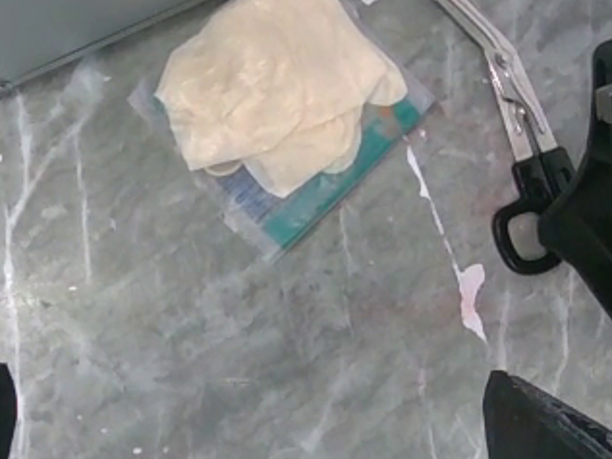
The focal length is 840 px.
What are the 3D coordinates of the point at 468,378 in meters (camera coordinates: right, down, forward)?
(0.068, 0.063, 0.349)

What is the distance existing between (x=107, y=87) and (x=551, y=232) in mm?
189

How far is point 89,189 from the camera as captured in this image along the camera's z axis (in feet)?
1.072

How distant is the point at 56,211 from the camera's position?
323 mm

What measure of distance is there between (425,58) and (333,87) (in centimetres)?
4.7

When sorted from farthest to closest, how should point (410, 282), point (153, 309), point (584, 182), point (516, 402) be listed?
point (410, 282), point (153, 309), point (584, 182), point (516, 402)

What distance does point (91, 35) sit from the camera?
31.3cm

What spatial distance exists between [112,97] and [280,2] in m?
0.076

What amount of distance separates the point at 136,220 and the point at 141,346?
0.050m

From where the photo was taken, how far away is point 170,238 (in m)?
0.331

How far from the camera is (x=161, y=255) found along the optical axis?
1.081 feet

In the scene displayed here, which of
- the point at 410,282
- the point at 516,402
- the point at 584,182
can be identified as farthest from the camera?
the point at 410,282

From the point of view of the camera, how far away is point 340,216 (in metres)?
0.345

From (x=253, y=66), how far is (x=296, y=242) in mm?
71

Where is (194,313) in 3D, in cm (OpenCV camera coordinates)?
(-4.5, 3.4, 33.0)

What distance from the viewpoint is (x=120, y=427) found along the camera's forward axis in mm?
320

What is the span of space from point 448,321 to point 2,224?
0.184m

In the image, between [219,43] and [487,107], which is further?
[487,107]

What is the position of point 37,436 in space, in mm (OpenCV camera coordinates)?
(-104, 80, 314)

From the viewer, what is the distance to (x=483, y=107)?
0.362 meters

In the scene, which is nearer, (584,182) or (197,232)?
(584,182)

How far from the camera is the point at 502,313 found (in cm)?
35.4

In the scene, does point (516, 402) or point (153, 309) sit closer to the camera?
point (516, 402)
